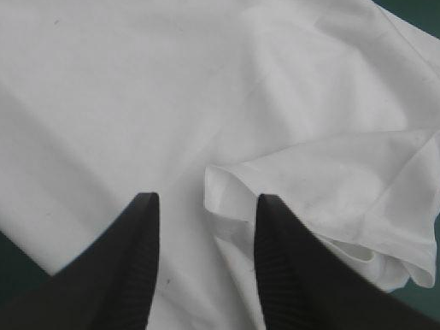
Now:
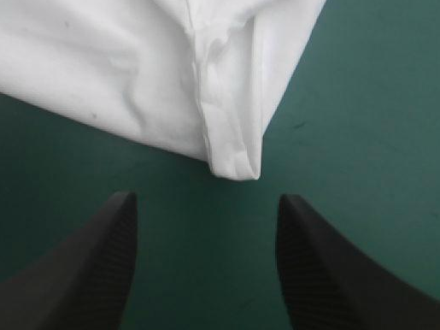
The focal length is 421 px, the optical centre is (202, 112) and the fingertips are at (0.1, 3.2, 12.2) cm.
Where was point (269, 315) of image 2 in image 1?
out of view
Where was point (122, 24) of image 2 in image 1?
[209, 293]
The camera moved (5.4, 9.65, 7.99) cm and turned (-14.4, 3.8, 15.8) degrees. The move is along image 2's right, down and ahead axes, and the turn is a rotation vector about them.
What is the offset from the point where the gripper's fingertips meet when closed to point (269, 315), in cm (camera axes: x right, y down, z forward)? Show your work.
In image 1: out of view, so can't triangulate
Depth by eye ≈ 23.0 cm
Right of the camera = (x - centre x) × depth / focal length = (269 - 202) × 23.0 / 421 = 3.7 cm
Down from the camera = (y - centre y) × depth / focal length = (315 - 112) × 23.0 / 421 = 11.1 cm
Offset = (right, down, depth) - fingertips = (3.7, 11.1, 23.0) - (0.1, 3.2, 12.2) = (3.6, 7.9, 10.8) cm
If I closed now, would that point be between the fingertips? no
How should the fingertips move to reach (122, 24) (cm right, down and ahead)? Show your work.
In image 1: (209, 293)
Lens distortion: small
Corrected for the turn = (209, 293) rotated by (14.4, -3.8, -15.8) degrees = (213, 174)
Parallax in y = 174 - 24 = 150 px
Pixels from centre = 174 - 112 = 62 px
Depth = (focal length × move down - pixels from centre × move ahead) / parallax = (421 × 9.65 - 62 × 7.99) / 150 = (4062.65 - 495.38) / 150 = 3567.27 / 150 = 23.8 cm
Right of the camera = (x - centre x) × depth / focal length = (122 - 202) × 23.8 / 421 = -4.5 cm
Down from the camera = (y - centre y) × depth / focal length = (24 - 112) × 23.8 / 421 = -5.0 cm
Offset = (right, down, depth) - fingertips = (-4.5, -5.0, 23.8) - (0.1, 3.2, 12.2) = (-4.6, -8.2, 11.6) cm
If I closed now, would that point be between the fingertips? no
